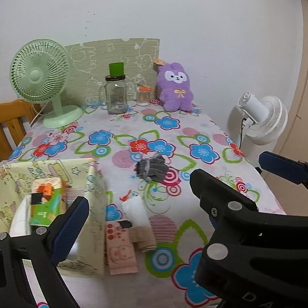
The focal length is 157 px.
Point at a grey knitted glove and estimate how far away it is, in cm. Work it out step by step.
Position in the image: (153, 171)
Opposite edges: (139, 161), (167, 173)
Apparent size = √((167 - 139)² + (173 - 161)²) = 30 px
Real size ≈ 6.0 cm
Distance = focal length · real size / apparent size = 157 · 6.0 / 30 = 31.4 cm
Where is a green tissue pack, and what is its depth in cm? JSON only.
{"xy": [45, 203], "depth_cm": 18.0}
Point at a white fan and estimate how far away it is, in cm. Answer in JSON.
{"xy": [264, 119], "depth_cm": 61.7}
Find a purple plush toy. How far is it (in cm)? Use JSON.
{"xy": [174, 88], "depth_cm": 55.7}
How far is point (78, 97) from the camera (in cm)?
62.9
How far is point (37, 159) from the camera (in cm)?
36.4
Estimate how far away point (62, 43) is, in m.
0.455
